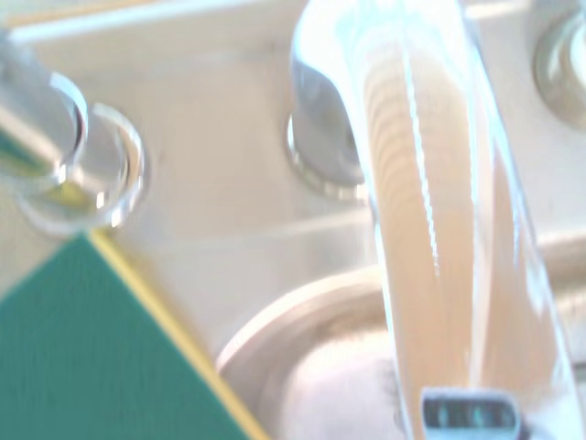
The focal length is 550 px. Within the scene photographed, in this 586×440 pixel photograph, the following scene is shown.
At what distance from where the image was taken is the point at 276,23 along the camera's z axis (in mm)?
220

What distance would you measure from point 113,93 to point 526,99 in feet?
0.533

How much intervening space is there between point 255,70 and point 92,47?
0.210 feet

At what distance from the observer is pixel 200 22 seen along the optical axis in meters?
0.219

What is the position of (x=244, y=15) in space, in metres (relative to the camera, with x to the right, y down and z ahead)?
(-0.023, -0.083, 0.219)

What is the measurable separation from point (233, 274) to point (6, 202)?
0.090 metres

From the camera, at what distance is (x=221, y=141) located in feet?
0.705

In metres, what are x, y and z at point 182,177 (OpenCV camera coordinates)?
(-0.046, -0.018, 0.212)

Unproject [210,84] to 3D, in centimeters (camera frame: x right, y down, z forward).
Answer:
(-3.6, -5.5, 21.7)

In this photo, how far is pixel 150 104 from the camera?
216 millimetres

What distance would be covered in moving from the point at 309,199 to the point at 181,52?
0.252ft

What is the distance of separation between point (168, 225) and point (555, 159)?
0.500 feet

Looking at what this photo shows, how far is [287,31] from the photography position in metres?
0.220

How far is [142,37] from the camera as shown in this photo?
8.57 inches

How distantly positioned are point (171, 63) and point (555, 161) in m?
0.155

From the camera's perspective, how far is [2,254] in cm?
20.6

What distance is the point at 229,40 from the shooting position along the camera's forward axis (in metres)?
0.219

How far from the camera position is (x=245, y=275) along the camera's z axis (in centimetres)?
20.9
